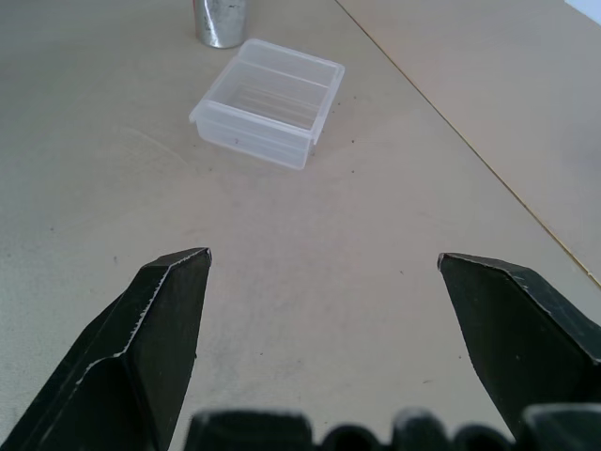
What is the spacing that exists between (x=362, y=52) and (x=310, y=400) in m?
0.369

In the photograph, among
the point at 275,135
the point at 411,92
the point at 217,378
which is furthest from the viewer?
the point at 411,92

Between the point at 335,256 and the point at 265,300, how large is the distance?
0.196ft

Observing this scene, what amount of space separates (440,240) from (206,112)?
0.204 metres

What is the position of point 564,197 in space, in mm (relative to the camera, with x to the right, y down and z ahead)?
(235, -24, 324)

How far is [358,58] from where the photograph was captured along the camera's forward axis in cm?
41.0

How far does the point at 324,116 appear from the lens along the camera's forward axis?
28.7cm

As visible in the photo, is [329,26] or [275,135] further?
[329,26]

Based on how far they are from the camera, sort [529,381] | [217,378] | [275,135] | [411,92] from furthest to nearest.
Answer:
[411,92] → [275,135] → [217,378] → [529,381]

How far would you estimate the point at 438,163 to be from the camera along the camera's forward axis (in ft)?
1.085

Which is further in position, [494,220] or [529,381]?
[494,220]

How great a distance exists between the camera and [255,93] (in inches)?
13.84

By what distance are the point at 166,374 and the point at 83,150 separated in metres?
0.270

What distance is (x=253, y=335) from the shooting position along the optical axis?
223 millimetres

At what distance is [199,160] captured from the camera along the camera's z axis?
0.298m

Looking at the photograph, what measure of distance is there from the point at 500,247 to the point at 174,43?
364 millimetres

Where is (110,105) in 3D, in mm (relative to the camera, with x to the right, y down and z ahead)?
(-161, -103, 316)

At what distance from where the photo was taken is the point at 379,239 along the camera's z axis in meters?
0.276

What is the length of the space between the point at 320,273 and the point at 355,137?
145 mm

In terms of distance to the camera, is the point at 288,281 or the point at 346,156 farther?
the point at 346,156

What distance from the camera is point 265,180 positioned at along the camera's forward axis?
0.968ft

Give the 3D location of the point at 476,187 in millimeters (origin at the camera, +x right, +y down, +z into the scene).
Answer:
(155, -33, 320)

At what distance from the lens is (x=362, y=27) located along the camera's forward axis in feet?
1.469
